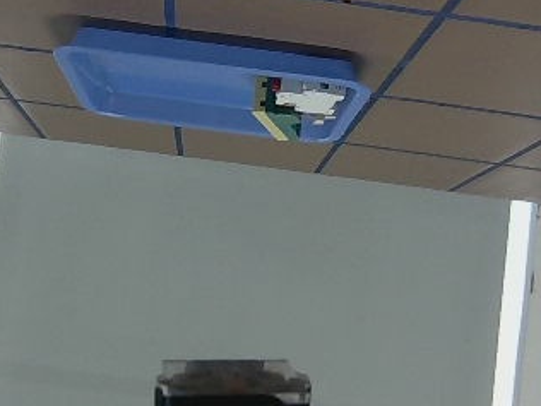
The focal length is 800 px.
<question>Farther one, the spot at (249,19) or the spot at (161,74)?</question>
<answer>spot at (161,74)</answer>
